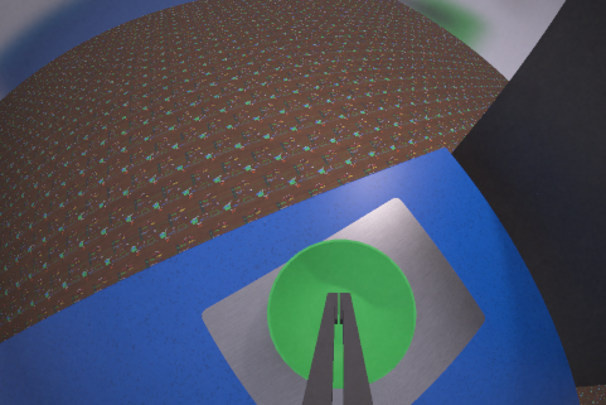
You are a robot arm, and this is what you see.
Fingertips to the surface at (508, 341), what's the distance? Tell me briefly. I'd put it at 0.401 meters.
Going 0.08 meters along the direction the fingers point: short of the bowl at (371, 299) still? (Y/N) Y
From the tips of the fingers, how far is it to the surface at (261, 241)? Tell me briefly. approx 0.203 meters
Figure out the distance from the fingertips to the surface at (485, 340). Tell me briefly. roughly 0.344 meters
